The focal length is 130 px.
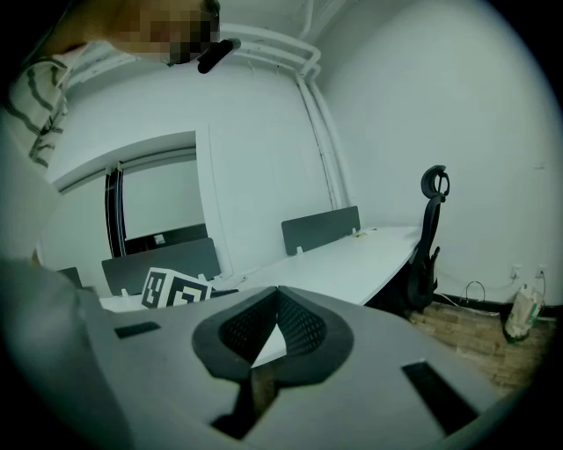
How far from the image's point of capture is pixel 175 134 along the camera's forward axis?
696 millimetres

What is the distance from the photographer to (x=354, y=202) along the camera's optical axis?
122.3 centimetres

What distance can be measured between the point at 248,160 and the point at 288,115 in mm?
692

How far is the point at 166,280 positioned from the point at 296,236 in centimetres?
81.6

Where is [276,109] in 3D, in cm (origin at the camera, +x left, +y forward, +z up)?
(3.0, 103.8, 107.8)

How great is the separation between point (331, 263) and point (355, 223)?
0.679m

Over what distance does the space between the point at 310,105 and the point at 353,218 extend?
1310 mm

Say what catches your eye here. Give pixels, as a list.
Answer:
- black high-backed office chair (432, 221)

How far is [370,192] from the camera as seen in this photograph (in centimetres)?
111.2

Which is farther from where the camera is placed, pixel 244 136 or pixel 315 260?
pixel 244 136

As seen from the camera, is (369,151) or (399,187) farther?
(369,151)

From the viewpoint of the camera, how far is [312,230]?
3.122 feet

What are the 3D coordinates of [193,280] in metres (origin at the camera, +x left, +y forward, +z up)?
(0.119, 0.156, -0.080)

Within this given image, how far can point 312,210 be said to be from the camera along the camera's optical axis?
3.660 ft

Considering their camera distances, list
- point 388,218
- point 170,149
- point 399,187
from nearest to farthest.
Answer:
1. point 170,149
2. point 399,187
3. point 388,218

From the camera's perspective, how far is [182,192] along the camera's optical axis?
2.839 feet

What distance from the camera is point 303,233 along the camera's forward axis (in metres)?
0.920

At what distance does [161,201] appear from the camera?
0.795 meters
